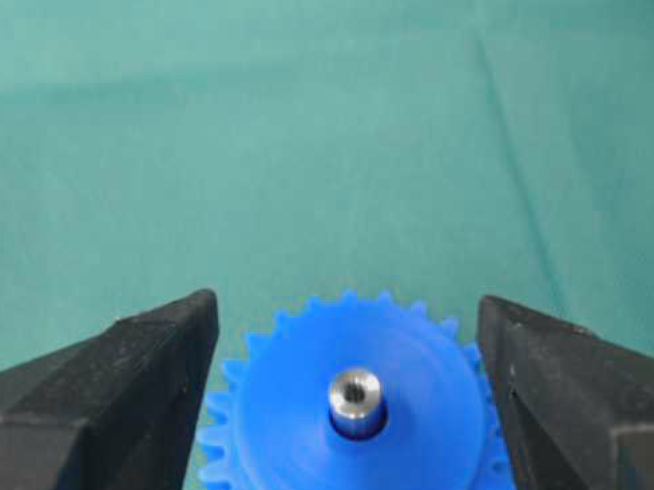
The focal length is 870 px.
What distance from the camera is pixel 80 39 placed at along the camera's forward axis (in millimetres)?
326

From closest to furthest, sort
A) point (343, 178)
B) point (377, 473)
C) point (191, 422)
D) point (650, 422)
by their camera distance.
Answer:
point (650, 422) < point (191, 422) < point (377, 473) < point (343, 178)

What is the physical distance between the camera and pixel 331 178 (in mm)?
289

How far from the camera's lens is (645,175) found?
0.28m

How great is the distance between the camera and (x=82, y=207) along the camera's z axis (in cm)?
28.7

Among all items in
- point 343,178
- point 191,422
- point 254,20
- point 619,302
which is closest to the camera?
point 191,422

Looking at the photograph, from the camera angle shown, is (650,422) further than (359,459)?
No

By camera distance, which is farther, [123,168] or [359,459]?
[123,168]

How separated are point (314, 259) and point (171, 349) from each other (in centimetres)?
14.7

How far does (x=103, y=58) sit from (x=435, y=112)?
0.12 meters

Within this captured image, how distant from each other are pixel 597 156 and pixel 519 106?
0.106 ft

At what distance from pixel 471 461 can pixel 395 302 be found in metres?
0.08

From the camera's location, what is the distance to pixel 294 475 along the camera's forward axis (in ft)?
0.63

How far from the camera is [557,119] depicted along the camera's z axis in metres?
0.30

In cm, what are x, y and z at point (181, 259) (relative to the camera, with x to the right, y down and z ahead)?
(-4.6, 0.5, 27.5)

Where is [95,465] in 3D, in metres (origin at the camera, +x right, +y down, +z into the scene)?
(-0.027, 0.026, 0.101)

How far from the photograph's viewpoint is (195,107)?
12.08 inches

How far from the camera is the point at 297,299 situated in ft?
0.87

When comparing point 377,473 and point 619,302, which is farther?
point 619,302

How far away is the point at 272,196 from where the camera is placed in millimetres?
286

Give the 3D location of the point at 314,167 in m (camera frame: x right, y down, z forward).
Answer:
(-0.004, -0.026, 0.291)

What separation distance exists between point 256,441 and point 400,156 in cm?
12.7

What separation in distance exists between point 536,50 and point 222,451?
0.614 feet
